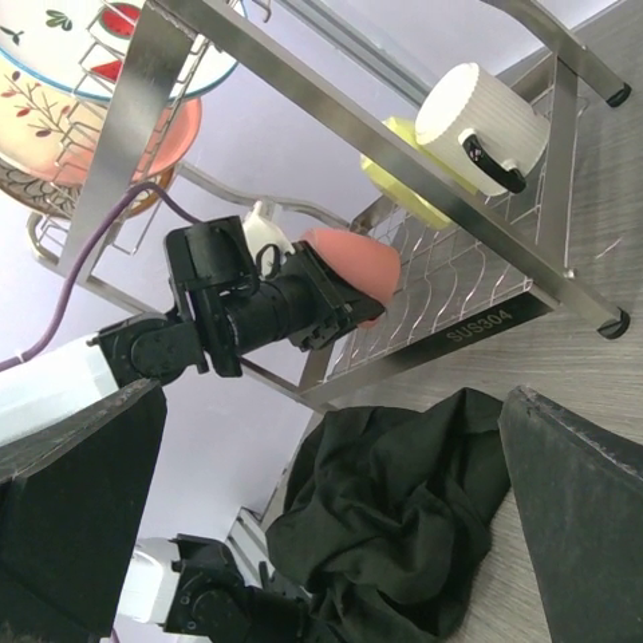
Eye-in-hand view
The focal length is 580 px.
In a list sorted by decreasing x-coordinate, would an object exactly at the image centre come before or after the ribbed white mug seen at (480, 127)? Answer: After
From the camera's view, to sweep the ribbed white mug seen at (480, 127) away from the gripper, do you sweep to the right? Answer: Yes
